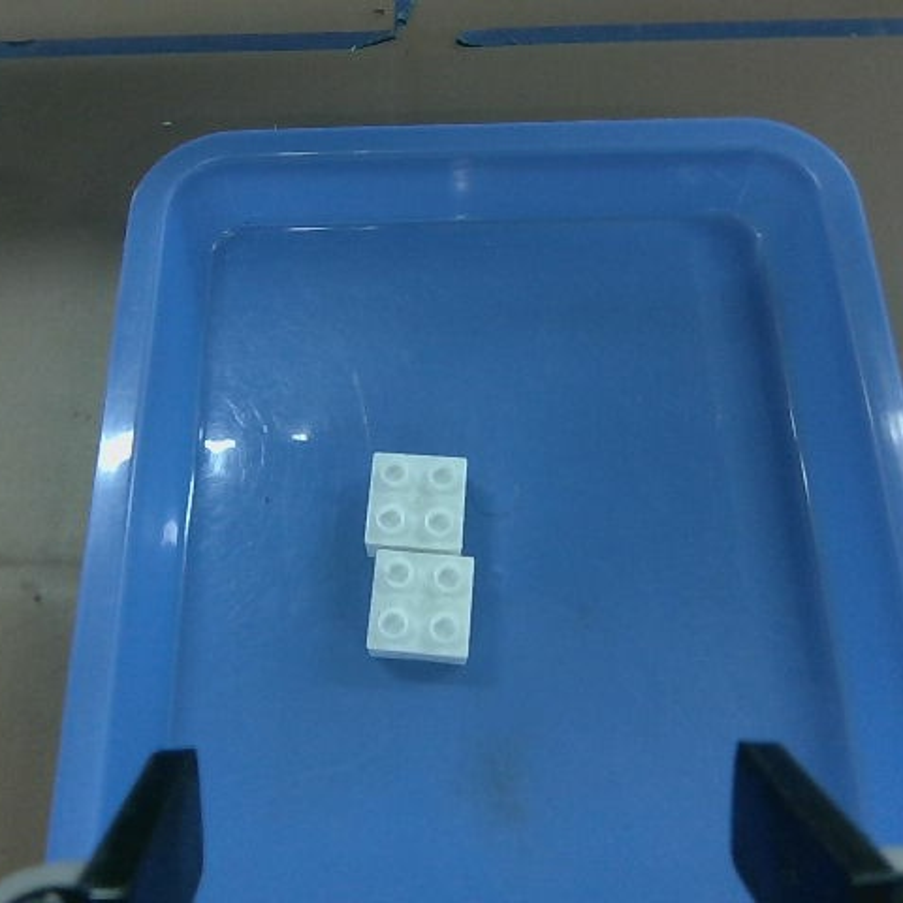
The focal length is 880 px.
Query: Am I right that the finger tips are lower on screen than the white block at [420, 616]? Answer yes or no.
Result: Yes.
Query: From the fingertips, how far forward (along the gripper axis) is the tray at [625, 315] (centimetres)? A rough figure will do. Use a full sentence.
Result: The forward offset of the tray from the gripper's fingertips along the approach axis is 18cm.
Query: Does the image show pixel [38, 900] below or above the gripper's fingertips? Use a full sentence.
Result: Pixel [38, 900] appears below the gripper's fingertips in the image.
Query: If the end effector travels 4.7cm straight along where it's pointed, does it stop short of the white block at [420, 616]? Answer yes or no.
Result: yes
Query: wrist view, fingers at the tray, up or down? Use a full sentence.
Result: To point straight at the tray, the robot's hand shifts in its camera picture up.
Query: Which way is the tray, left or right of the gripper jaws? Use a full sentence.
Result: In the photo, the tray is found to the right of the gripper.
